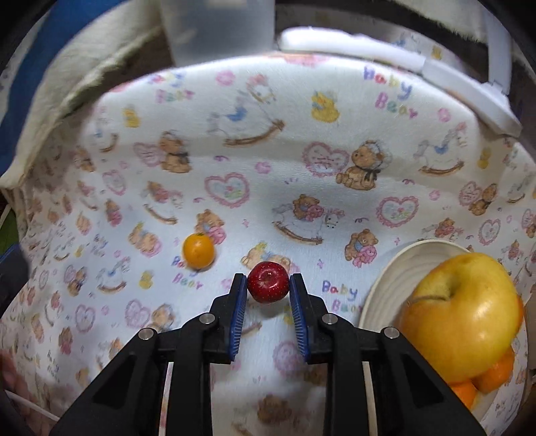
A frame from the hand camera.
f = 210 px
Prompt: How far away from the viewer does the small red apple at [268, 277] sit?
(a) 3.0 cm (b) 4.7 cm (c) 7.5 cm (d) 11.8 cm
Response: (d)

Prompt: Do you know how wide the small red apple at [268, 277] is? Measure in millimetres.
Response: 25 mm

